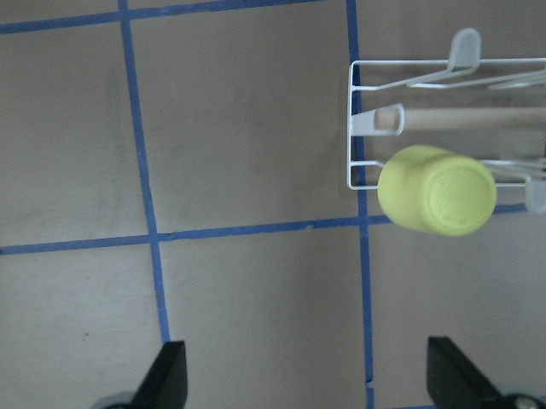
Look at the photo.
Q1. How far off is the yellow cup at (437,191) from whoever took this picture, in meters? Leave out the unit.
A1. 0.281

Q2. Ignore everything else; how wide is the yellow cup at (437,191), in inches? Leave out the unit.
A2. 2.4

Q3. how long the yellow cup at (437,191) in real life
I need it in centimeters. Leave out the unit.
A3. 9.7

